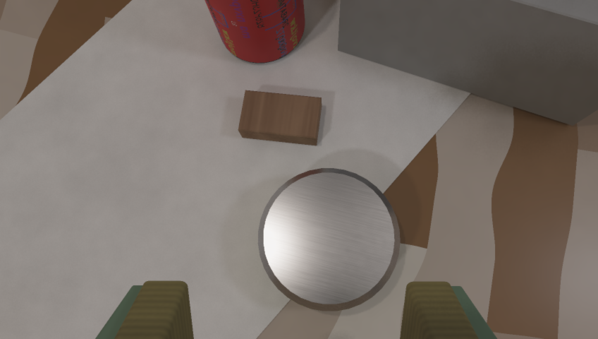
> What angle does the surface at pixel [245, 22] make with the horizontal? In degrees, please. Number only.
90
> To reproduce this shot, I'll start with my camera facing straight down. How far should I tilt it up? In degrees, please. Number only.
15
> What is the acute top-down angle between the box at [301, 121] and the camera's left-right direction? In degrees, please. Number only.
8
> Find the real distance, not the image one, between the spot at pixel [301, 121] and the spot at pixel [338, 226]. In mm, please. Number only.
79
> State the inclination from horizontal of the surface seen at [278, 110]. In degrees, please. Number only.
0
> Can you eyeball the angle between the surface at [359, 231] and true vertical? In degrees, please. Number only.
90
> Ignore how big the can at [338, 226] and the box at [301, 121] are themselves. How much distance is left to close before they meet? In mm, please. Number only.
25
